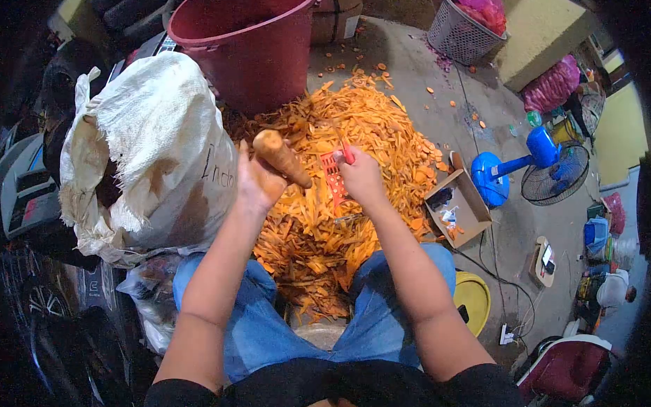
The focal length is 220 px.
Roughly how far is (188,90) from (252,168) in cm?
18.4

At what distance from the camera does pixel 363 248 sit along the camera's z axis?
2.214 ft

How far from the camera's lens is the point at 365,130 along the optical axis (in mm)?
665

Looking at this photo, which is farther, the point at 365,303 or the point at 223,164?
the point at 223,164

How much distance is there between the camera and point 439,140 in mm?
923

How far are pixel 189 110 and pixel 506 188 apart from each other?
1.33 meters

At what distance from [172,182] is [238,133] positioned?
0.58 m

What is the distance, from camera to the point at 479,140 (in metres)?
0.95

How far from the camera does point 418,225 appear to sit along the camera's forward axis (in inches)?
32.75

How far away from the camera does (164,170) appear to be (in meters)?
0.28

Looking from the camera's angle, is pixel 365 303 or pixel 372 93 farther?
pixel 372 93

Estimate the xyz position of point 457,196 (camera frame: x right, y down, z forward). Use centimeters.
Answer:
(56.6, -3.0, 80.2)

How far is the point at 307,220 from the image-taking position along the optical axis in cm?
57.7

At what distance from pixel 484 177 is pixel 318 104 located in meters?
0.86

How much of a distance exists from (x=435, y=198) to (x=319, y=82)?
729 millimetres

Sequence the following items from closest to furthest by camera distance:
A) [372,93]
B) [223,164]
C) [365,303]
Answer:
[365,303]
[223,164]
[372,93]

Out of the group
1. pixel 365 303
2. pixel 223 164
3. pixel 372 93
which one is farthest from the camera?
pixel 372 93

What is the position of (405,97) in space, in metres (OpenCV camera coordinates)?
(0.406, -0.539, 0.943)

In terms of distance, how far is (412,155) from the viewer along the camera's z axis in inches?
31.61

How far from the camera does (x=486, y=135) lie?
97.4cm

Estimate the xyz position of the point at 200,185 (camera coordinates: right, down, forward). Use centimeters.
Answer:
(-27.2, -3.9, 41.0)

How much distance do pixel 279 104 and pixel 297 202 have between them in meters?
0.42
